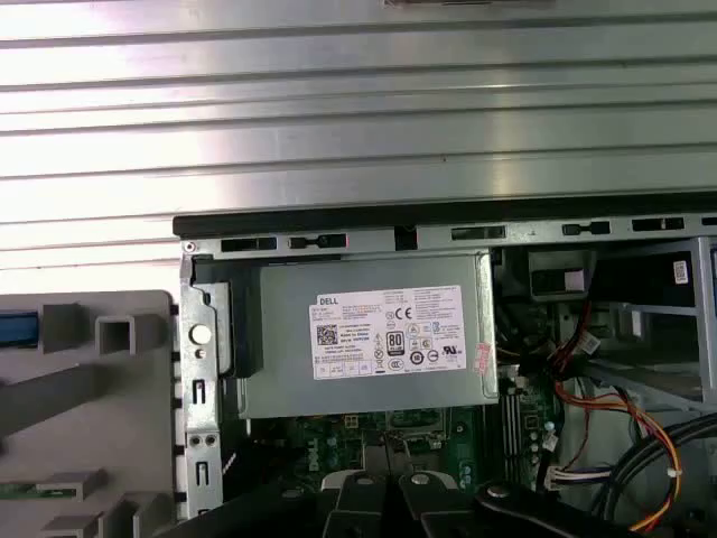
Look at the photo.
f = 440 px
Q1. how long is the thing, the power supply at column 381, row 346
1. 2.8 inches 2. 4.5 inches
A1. 2

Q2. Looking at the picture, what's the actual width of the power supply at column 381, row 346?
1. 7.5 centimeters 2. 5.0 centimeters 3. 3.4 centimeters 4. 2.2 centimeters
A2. 1

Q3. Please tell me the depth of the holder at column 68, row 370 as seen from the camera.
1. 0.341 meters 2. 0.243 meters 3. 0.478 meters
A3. 1

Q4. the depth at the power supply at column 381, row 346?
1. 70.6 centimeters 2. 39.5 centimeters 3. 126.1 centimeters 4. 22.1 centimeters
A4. 4

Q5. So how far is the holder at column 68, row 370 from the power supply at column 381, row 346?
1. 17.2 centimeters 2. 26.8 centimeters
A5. 2

